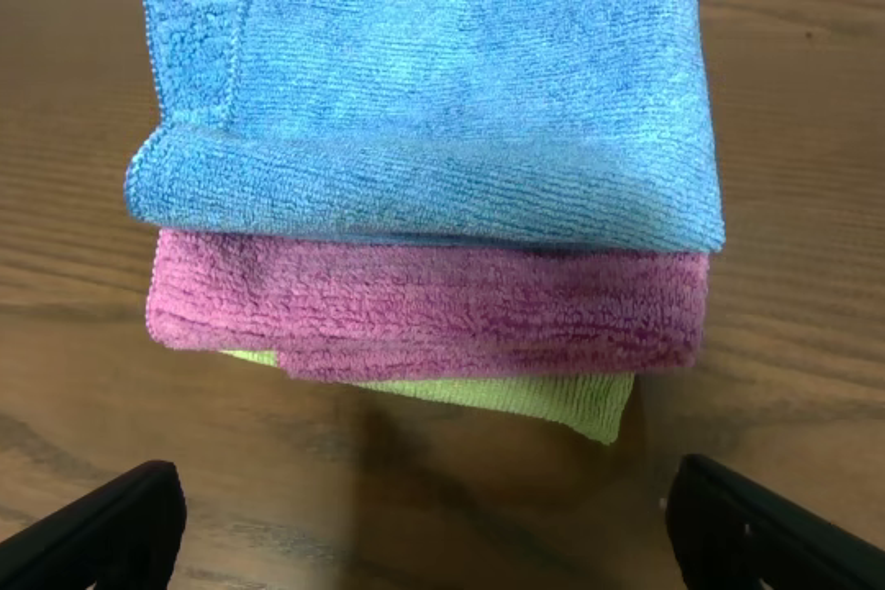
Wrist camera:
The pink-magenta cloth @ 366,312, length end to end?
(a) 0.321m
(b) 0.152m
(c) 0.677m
b
